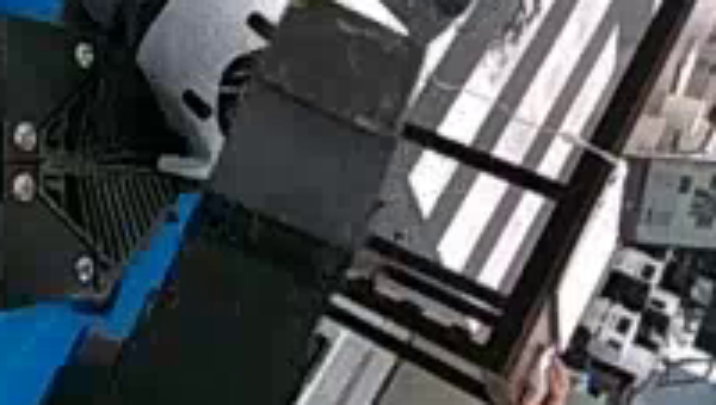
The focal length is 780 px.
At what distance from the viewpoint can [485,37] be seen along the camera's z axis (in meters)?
3.135

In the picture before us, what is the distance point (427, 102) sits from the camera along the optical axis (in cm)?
290.4

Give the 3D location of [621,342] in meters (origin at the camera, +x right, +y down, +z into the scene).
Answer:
(2.800, 1.482, 8.102)

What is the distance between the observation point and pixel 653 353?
8.178 metres

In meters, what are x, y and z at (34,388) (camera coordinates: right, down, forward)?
(-0.208, 0.120, 0.526)

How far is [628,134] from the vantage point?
1223 millimetres

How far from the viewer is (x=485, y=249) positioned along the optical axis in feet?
14.157

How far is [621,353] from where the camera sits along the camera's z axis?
8.074 meters

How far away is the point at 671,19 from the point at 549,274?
52.5cm

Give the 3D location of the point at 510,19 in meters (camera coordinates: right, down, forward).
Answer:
(0.663, -0.796, 3.291)

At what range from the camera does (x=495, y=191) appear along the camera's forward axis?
13.470 ft

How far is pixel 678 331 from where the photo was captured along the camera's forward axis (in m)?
8.187

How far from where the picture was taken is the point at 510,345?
44.22 inches
